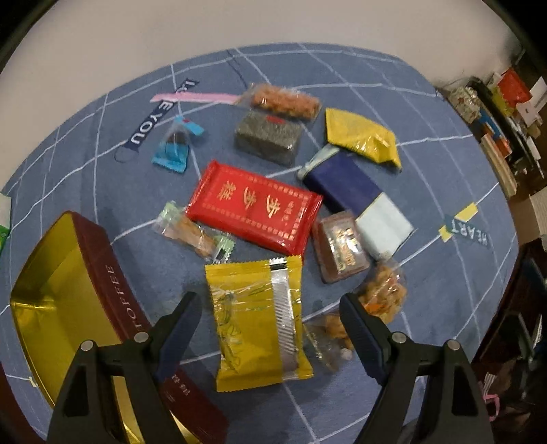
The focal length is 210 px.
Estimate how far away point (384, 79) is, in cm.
26.9
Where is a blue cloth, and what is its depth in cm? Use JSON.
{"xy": [430, 124], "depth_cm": 24.8}
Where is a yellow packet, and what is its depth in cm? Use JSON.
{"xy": [255, 298], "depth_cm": 14.3}
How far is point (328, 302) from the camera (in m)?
0.161
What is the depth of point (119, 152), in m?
0.187
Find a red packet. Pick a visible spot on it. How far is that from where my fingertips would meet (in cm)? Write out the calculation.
Where the fingertips would meet: pixel (269, 290), depth ≈ 13.1 cm
Red packet: pixel (268, 213), depth ≈ 16.3 cm
Forward = object depth − fingertip depth = 16.3 − 13.1 = 3.2 cm
Right of the fingertips ≈ 0.0 cm
Down from the fingertips ≈ -5.2 cm
Straight-line distance = √(forward² + right² + down²) = √(3.2² + 0.0² + (-5.2)²) = 6.1 cm
